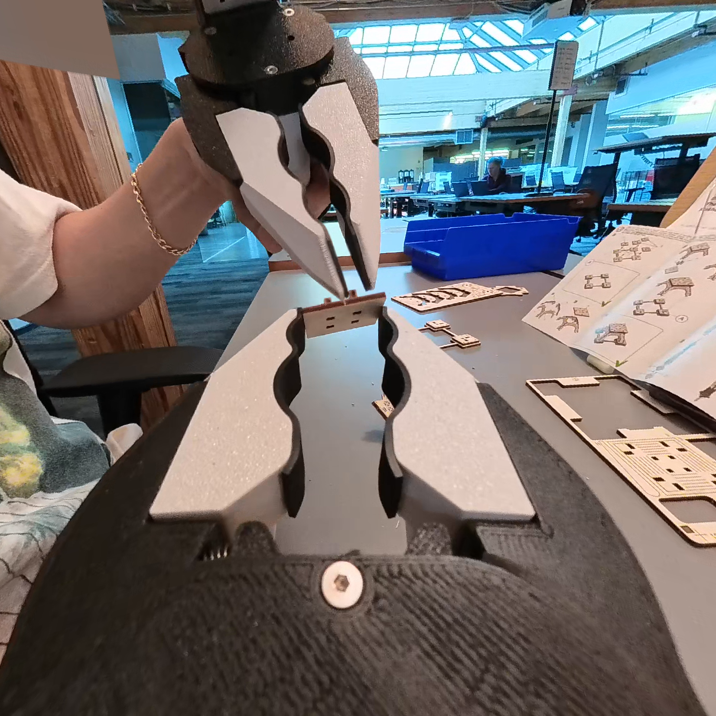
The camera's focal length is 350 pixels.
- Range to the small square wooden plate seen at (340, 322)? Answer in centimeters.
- Somewhere near 14.2 centimeters.
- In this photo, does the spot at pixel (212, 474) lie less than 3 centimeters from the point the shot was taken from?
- No
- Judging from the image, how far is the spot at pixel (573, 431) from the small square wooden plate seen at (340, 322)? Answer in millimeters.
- Close to 225 millimeters.
